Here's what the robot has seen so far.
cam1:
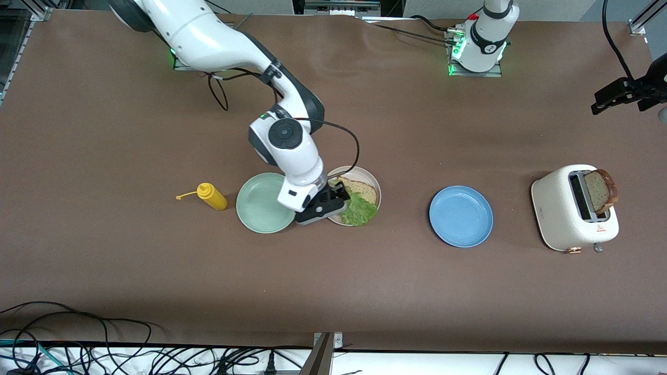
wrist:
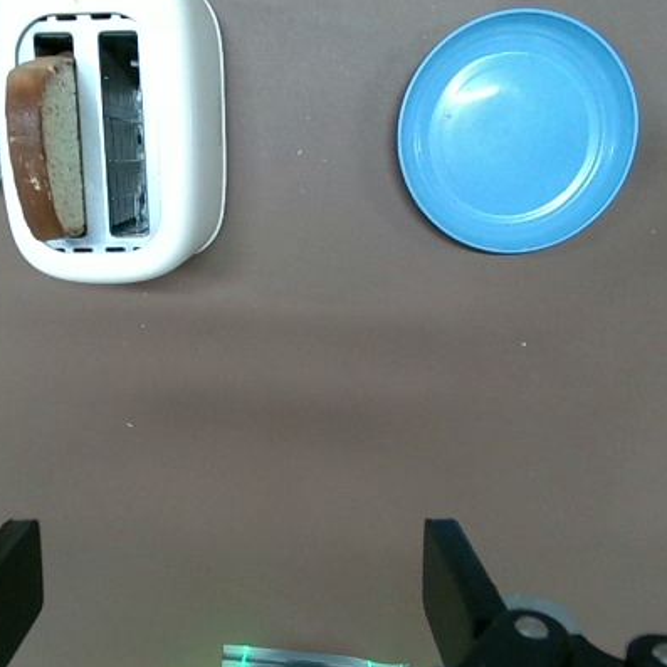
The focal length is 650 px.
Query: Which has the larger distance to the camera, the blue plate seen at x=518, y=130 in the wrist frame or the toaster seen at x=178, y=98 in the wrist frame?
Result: the blue plate
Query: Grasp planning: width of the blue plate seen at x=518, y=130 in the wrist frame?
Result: ~19.7 cm
